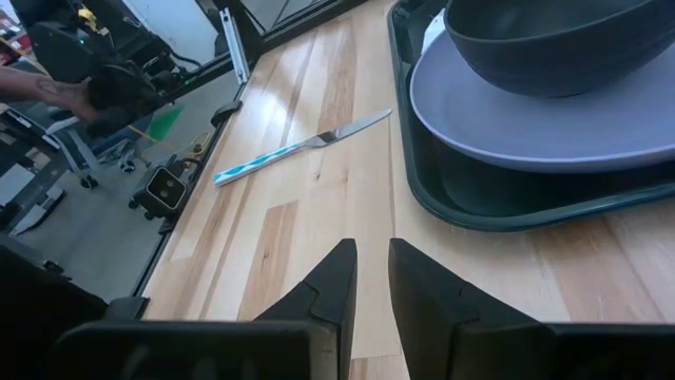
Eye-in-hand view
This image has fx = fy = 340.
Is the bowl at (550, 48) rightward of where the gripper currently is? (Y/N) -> Y
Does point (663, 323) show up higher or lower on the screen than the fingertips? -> lower
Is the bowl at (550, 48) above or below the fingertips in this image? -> above
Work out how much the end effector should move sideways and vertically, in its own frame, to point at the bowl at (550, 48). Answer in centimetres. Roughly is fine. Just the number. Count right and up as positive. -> (10, 6)
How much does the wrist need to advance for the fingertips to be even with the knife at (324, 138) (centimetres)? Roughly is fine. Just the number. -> 29
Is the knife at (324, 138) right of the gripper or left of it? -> left
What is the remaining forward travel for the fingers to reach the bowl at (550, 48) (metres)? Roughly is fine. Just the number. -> 0.11
